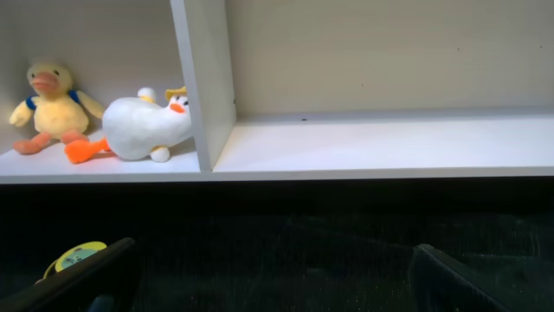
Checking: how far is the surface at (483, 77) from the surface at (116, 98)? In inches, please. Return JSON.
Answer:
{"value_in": 23.6}
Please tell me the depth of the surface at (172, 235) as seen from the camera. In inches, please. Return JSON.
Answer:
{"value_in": 13.5}
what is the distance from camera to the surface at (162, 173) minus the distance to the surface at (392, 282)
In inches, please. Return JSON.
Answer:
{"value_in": 1.8}
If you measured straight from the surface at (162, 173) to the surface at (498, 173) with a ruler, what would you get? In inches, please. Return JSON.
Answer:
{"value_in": 14.8}
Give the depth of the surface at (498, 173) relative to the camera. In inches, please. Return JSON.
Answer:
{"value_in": 12.2}
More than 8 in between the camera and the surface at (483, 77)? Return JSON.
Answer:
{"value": true}
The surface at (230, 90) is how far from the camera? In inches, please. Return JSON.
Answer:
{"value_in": 16.7}
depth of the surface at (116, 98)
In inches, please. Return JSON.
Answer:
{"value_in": 18.3}
